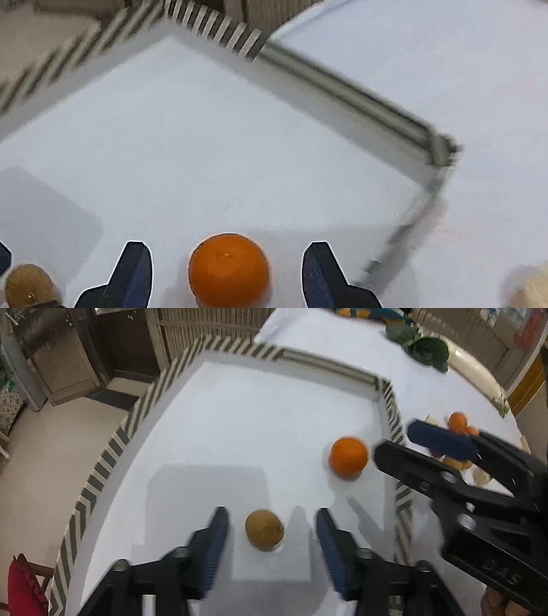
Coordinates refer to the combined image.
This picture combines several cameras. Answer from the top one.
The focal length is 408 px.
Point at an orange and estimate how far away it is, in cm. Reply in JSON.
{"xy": [229, 276], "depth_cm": 14.2}
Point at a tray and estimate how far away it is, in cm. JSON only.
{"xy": [356, 86], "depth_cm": 18.4}
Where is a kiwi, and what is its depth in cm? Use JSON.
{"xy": [30, 285], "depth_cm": 15.6}
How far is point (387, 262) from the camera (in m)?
0.163
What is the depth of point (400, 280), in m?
0.156
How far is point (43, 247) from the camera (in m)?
0.188
